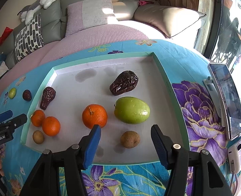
- Please report the distance between the lens and the mint-rimmed white tray at x=101, y=57.
[A] 720mm
[B] 350mm
[C] 244mm
[D] 501mm
- C
- What depth would a depth sensor at the camera report for the stem at x=91, y=113?
[A] 140mm
[B] 96mm
[C] 205mm
[D] 65mm
- A
- Is the separation between the green fruit at x=131, y=110 and the camera under 60mm?
[A] Yes
[B] No
- B
- At what distance from the camera does pixel x=104, y=151 appear?
[A] 135mm
[B] 219mm
[C] 84mm
- A
- Figure out whether the small brown fruit at x=130, y=139 or the wrinkled dark date at x=124, y=85 is nearer the camera.
[A] the wrinkled dark date
[B] the small brown fruit
- B
